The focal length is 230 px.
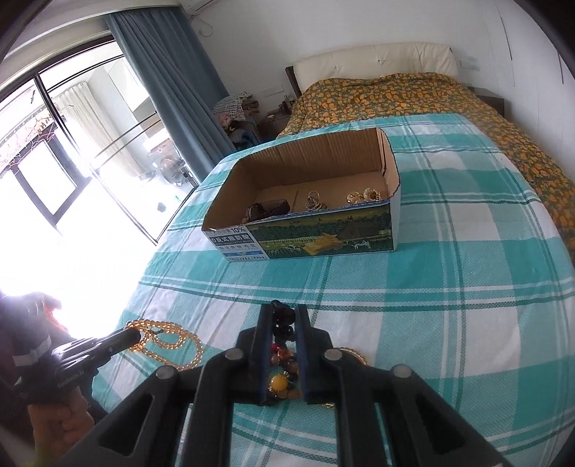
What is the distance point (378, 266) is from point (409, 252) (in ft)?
0.154

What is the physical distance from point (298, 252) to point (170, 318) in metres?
0.251

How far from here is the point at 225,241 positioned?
1.094 ft

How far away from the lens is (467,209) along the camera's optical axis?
0.858ft

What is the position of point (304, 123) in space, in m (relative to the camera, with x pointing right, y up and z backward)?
(0.141, 0.893, -1.663)

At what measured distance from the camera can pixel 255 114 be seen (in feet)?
7.562

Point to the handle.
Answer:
(69, 371)

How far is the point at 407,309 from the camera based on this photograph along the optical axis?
0.213 meters

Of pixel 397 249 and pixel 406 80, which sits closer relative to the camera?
pixel 397 249

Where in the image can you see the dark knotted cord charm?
(283,323)

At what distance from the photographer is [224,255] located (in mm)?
369

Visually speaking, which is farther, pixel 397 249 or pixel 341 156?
pixel 341 156

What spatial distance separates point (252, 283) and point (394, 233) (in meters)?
0.210

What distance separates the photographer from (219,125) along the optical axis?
183.0 centimetres

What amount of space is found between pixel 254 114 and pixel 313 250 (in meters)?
2.479

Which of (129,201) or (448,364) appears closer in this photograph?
(448,364)

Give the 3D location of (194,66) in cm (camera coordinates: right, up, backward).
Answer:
(-97.5, 183.2, -177.9)

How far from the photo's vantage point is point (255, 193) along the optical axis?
48.9 cm

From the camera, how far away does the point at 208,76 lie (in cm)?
201.2
